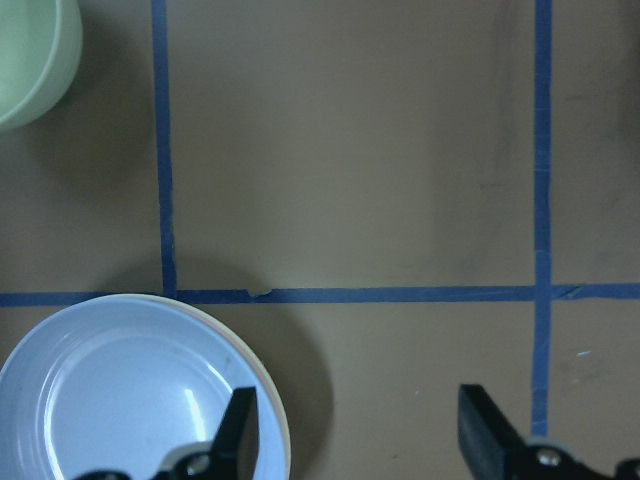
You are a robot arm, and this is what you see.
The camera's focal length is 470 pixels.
- Along the approach axis only, how far from the fingertips to the light blue plate at <121, 380>?
- 5.9 inches more.
- Side of the light blue plate at <121, 380> with respect to the end effector: left or right?
- Confirmed: left.
